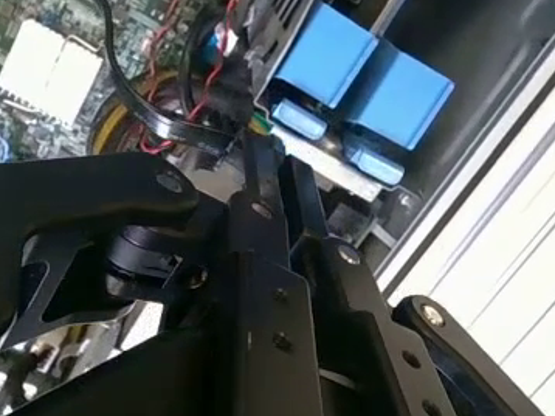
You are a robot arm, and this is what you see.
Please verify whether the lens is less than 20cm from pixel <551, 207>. Nope.
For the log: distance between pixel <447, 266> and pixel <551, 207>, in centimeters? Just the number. 7.3
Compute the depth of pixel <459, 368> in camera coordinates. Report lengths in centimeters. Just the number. 10.9
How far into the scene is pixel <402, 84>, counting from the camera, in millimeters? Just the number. 199
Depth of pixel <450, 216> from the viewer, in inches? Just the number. 8.2
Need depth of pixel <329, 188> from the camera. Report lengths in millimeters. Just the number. 249
